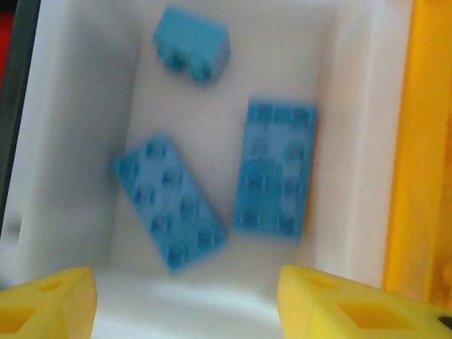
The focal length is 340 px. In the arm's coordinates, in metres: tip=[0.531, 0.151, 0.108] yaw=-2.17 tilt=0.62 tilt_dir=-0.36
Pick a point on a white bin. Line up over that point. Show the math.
White bin: at (357, 120)
Where the gripper would land: (209, 249)
Error right in the image ~ 0.053 m
Error up in the image ~ 0.047 m
Image right, in the arm's axes = (cos(yaw), sin(yaw)) = (cos(-2.17), sin(-2.17)) = (-0.564, -0.826)
Image up, in the arm's axes = (-sin(yaw), cos(yaw)) = (0.826, -0.564)
Move = error right * image right + error up * image up = 0.053 * (-0.564, -0.826) + 0.047 * (0.826, -0.564) = (0.009, -0.070) m
Target = tip + move = (0.531, 0.151) + (0.009, -0.070) = (0.540, 0.081) m
Distance to move = sqrt(0.009**2 + (-0.070)**2) = 0.071 m
Lined up to begin with (within 0.02 m)? 0.071 >= 0.02, so no
